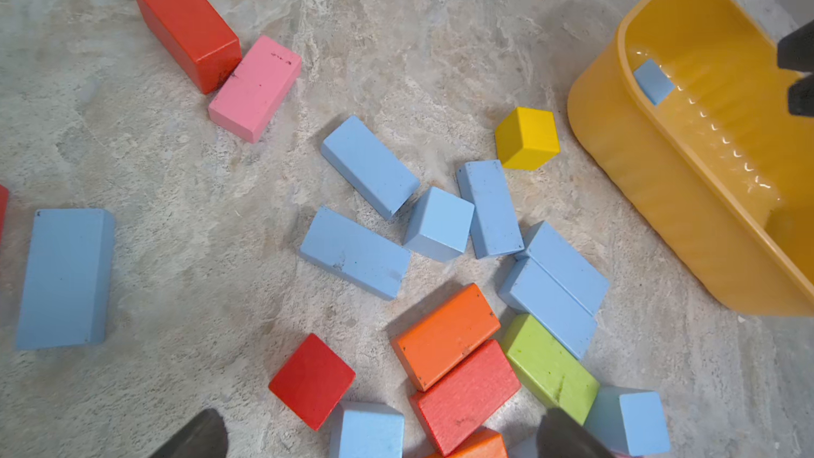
In a frame centered on the blue block located at column 62, row 315 with image x pointing right, is the x coordinate of the yellow cube located at column 526, row 133 negative or positive?
positive

Laying a cloth over one half of the frame, left or right, which half leaves the part of the yellow tub located at column 764, row 191 covered?
right

Going left to right through the image, is the blue block located at column 62, row 315 the first of the orange brick located at column 433, row 346 and the blue block located at column 62, row 315 you would count?
yes

If a plan requires the green brick located at column 548, row 369 to be right of the gripper in the camera view, is that requirement met?
yes

